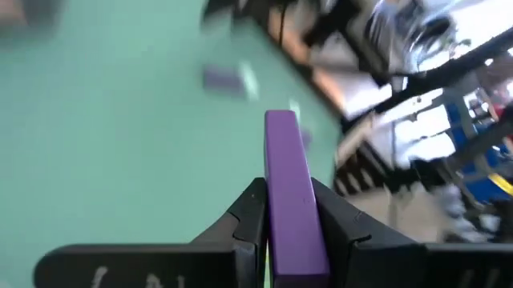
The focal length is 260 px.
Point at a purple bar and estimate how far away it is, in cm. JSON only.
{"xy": [290, 192], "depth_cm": 8.6}
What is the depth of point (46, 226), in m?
0.245
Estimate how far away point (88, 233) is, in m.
0.265
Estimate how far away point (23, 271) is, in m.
0.224
